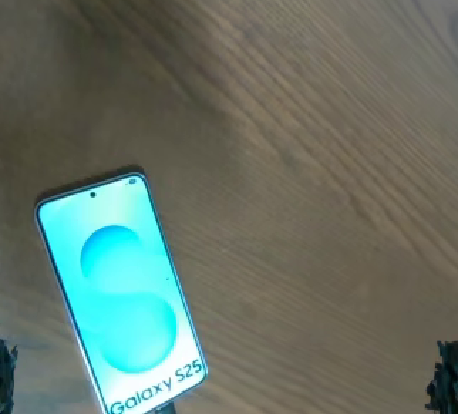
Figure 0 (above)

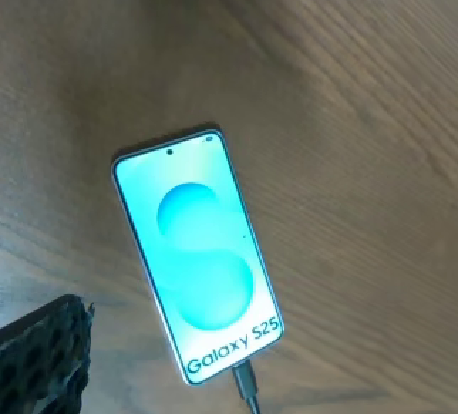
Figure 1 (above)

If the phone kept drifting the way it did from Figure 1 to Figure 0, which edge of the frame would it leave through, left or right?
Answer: left
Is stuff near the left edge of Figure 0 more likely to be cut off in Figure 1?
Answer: no
